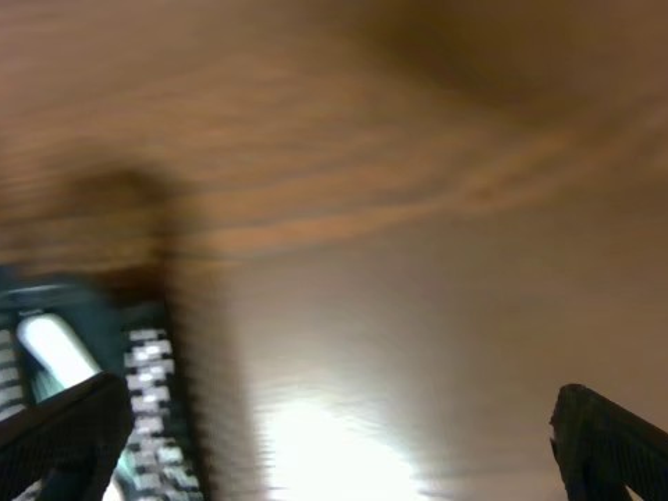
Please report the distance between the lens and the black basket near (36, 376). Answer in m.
~0.308 meters
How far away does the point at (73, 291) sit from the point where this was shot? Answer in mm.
~300 millimeters
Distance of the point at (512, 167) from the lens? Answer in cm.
~27.1 centimeters
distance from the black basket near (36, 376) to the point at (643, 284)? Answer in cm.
~39.4 centimeters
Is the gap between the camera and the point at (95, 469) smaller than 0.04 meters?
Nope
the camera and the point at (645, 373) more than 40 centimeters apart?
Nope
